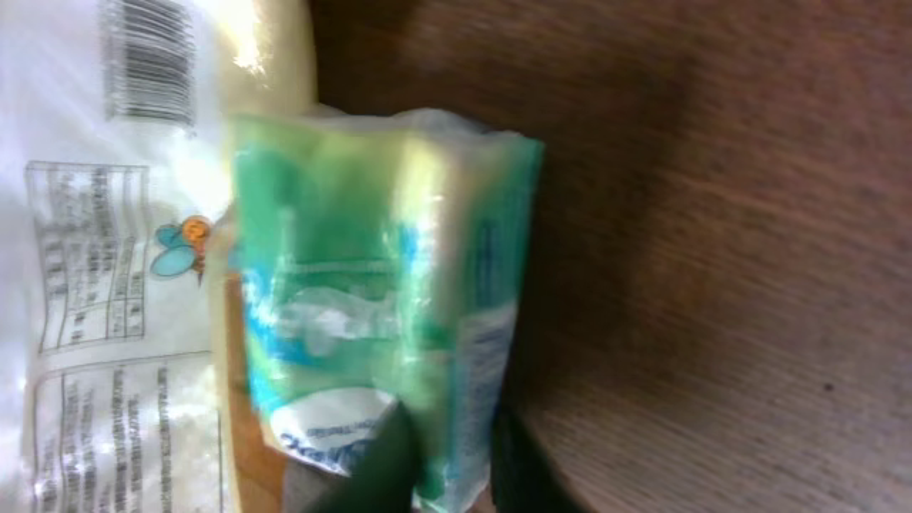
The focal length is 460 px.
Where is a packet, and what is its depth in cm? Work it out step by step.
Pixel: (385, 201)
Endpoints: (242, 282), (513, 322)
Size in the image = √((513 − 242)² + (322 − 282)²) = 274 px
Physical size ≈ 4.8 cm
Depth = focal length × physical size / size in the image = 460 × 4.8 / 274 = 8.1 cm
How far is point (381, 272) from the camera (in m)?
0.077
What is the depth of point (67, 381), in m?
0.097
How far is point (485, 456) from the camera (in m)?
0.086
